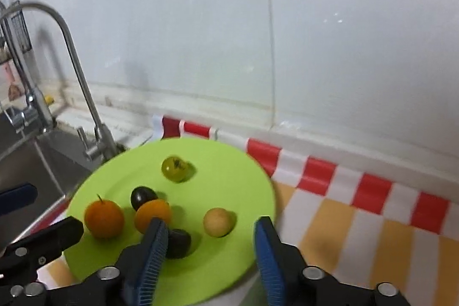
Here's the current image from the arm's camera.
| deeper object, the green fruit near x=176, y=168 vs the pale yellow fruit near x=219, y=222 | the green fruit |
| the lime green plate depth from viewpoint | 28.5 cm |
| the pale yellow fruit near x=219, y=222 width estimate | 2.8 cm |
